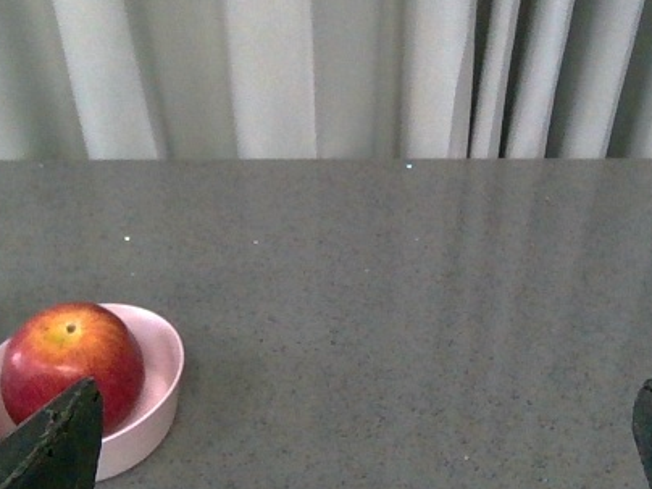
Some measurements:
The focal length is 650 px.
gripper tip distance to the apple:
0.29 meters
